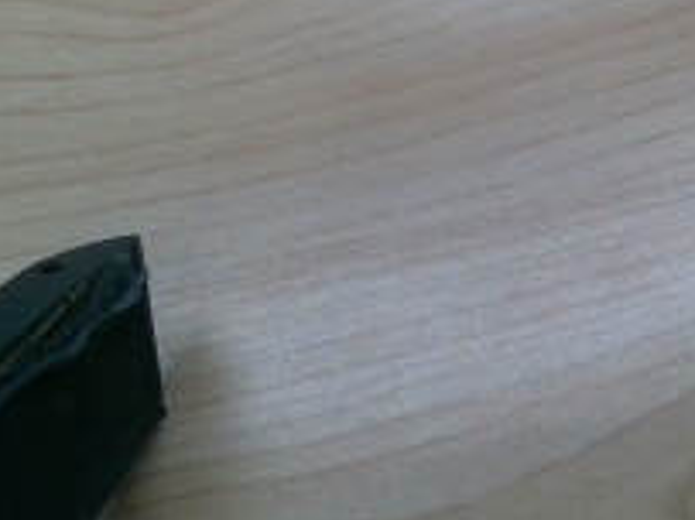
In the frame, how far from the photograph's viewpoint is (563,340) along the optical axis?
3.85 inches

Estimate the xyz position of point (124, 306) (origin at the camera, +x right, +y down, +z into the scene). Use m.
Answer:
(-0.022, 0.005, 0.079)

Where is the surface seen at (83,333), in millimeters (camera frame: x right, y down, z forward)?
(-25, 7, 74)

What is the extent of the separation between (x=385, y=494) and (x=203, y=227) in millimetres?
46

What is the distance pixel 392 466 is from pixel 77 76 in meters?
0.080

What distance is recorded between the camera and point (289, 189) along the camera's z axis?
11.2 centimetres

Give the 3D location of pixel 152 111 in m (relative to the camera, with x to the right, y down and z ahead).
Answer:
(-0.030, -0.023, 0.121)

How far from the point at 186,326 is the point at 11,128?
0.149 ft

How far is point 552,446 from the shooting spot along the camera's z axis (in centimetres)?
9.3

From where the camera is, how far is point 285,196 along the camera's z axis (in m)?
0.112

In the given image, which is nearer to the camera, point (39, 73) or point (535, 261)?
point (535, 261)

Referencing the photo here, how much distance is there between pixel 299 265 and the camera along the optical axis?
4.22 inches

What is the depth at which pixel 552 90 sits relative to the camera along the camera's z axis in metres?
0.113

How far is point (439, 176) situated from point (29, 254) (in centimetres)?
6.1

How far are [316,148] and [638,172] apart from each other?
4.8 centimetres

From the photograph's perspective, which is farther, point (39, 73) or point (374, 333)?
point (39, 73)

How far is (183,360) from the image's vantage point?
10.4cm

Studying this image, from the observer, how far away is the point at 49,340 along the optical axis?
7.1 centimetres

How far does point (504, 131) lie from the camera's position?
0.111 metres

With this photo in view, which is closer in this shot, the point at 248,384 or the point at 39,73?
the point at 248,384

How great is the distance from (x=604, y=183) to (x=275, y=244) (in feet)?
0.160
